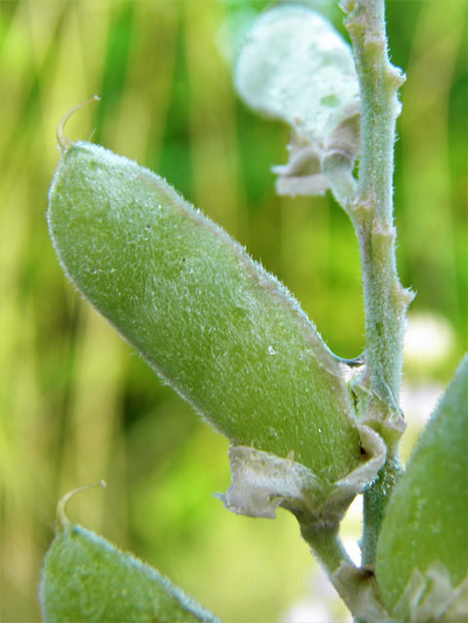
- the small seed pod at pixel 200,310 depth estimate: 3.7 centimeters.
- depth reading for the curved pod tip at pixel 63,121: 4.0 centimeters.
- point 384,195 depth: 3.8 centimeters.
- distance from the curved pod tip at pixel 63,121 to the small seed pod at pixel 200,310: 1.0 centimeters.
- point 308,390 distance from lens: 3.6 centimeters.
- point 323,381 depth estimate: 3.7 centimeters.
- sensor-to-point 333,78 distance: 4.6 centimeters.
